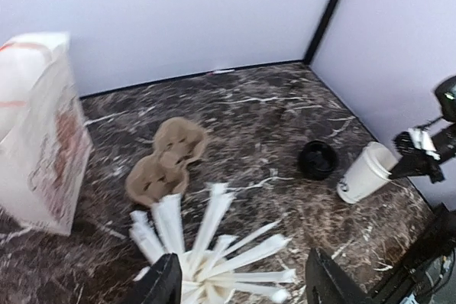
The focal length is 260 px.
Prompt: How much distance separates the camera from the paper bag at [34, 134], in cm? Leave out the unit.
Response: 26

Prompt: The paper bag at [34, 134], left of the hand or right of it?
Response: left

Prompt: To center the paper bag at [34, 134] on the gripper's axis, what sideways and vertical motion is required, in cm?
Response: 26 left / 3 down

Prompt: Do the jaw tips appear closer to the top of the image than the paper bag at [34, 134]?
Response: no

